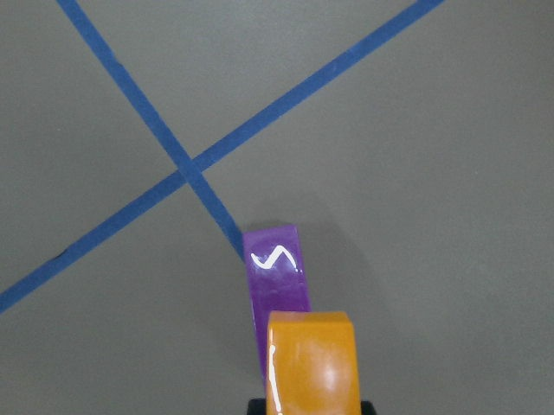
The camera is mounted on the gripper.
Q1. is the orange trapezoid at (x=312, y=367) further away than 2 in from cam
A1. Yep.

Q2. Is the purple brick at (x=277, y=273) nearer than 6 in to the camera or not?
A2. Nope.

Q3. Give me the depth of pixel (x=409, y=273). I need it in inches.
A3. 9.4 in.

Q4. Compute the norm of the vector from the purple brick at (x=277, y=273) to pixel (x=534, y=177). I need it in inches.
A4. 6.5 in.

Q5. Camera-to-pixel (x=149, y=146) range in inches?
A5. 9.6 in.

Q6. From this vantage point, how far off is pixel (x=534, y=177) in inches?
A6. 9.4 in.

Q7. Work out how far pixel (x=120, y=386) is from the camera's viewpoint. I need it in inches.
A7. 9.4 in.

